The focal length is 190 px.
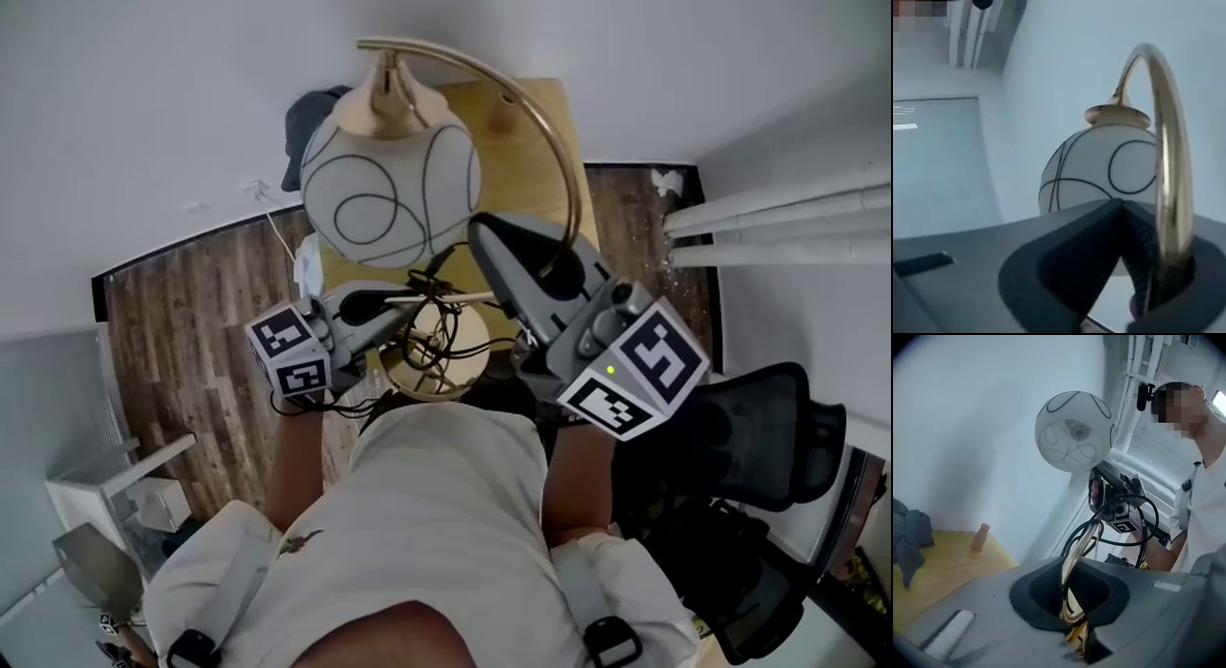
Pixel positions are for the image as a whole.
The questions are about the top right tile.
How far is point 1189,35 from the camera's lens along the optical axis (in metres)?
0.34

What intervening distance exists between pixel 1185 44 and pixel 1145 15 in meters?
0.18

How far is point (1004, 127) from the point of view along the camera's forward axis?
2.11 m

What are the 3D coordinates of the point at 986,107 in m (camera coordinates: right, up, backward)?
(-0.814, 0.592, -2.089)

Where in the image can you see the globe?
(1103, 178)

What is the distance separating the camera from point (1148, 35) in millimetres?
447

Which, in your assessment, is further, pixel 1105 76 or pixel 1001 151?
pixel 1001 151

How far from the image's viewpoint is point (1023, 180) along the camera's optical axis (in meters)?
2.00

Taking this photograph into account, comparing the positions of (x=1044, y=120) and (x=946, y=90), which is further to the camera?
(x=946, y=90)

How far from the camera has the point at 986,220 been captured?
6.541 feet

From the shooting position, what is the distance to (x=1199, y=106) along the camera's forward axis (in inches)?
15.17

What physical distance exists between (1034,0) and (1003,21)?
0.80m

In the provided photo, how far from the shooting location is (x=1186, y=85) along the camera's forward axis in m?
0.40

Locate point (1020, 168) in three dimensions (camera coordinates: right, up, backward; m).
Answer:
(-0.378, -0.030, -2.025)

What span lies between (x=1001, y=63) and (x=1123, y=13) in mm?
2074

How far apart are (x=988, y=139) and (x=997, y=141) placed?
0.09m

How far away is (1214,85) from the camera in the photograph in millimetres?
330

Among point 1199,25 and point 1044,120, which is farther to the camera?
point 1044,120
